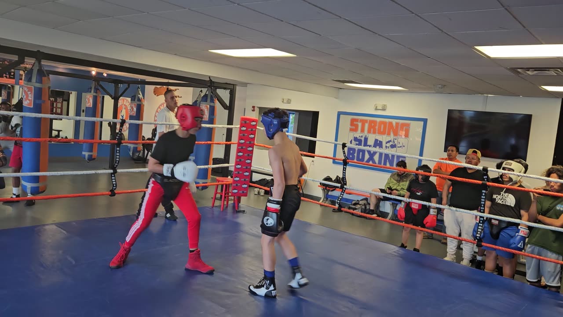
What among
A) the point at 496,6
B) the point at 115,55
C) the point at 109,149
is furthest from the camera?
the point at 109,149

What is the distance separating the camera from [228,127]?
14.8 ft

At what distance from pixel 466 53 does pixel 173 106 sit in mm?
2976

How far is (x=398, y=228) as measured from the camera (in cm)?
625

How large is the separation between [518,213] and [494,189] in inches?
11.3

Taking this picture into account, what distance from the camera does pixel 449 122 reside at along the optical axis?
670cm

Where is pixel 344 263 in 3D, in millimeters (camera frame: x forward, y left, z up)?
(3244, -485, -802)

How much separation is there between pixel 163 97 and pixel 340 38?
9922mm

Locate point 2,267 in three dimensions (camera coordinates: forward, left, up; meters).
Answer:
(2.52, 1.66, -0.65)

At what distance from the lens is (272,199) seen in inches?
96.7

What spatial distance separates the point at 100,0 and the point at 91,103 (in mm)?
7043

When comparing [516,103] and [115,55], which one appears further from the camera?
[516,103]

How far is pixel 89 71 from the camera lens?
10758mm

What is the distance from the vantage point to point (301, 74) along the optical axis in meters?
6.08

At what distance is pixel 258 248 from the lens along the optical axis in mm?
3395

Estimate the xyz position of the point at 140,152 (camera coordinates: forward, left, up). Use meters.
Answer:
(11.24, 3.74, 0.15)

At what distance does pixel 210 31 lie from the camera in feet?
11.9

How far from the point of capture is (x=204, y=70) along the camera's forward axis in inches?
234

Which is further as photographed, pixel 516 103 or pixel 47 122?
pixel 516 103

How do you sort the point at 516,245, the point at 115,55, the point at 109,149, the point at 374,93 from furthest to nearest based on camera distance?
the point at 109,149, the point at 374,93, the point at 115,55, the point at 516,245

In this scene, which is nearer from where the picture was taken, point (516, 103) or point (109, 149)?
point (516, 103)

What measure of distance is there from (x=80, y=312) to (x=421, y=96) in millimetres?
6253

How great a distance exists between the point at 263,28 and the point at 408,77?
264 cm
